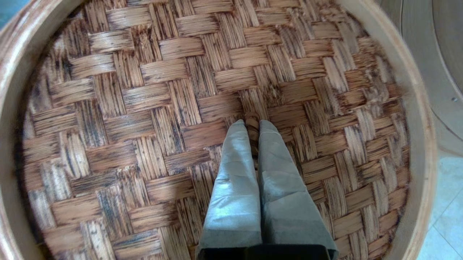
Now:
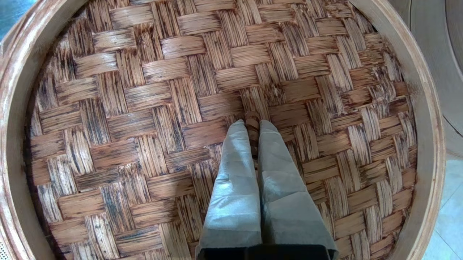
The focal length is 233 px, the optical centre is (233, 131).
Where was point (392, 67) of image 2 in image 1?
[384, 70]
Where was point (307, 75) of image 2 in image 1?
[304, 77]
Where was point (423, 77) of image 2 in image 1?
[413, 79]
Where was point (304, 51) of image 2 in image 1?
[301, 54]
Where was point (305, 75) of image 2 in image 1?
[302, 76]
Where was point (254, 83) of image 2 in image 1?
[253, 84]
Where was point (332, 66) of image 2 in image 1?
[328, 68]
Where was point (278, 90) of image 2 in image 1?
[277, 91]
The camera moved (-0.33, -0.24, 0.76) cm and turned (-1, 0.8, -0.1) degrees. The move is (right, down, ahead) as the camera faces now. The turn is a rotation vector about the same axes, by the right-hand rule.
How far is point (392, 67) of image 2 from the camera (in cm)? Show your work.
Same point in image 1: (384, 70)
Lens distortion: small
Without the rotation = (384, 70) rotated by (1, -0.8, 0.1) degrees = (380, 66)
Shift in x = 380 - 392 = -12 px
Pixels from centre = 380 - 233 = 147 px
Depth = (focal length * move right - pixels from centre * move ahead) / shift = (233 * (-0.33) - 147 * 0.76) / (-12) = (-76.89 - 111.72) / (-12) = -188.61 / (-12) = 15.7 cm
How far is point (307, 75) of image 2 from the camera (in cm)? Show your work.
Same point in image 1: (304, 77)
Lens distortion: small
Without the rotation = (304, 77) rotated by (1, -0.8, 0.1) degrees = (301, 73)
Shift in x = 301 - 307 = -6 px, too small to triangulate
Depth by eye: about 14.9 cm
